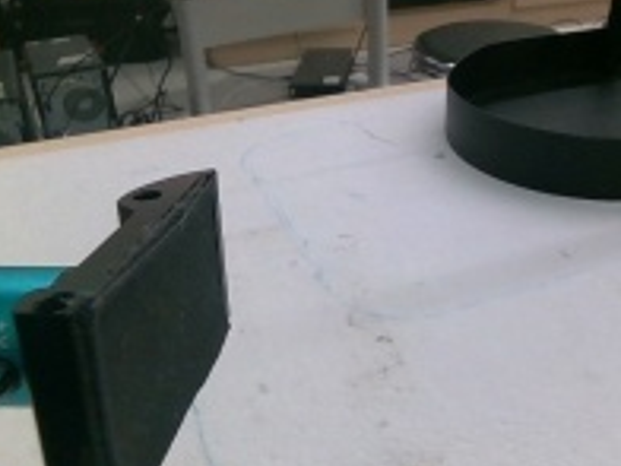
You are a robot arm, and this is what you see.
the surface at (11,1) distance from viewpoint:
2.44m.
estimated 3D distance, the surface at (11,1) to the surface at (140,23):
0.42m.
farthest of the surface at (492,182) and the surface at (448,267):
The surface at (492,182).
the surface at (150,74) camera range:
2.60m.
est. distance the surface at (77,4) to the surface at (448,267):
2.48m.
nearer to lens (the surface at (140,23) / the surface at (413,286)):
The surface at (413,286).
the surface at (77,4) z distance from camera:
2.45m.
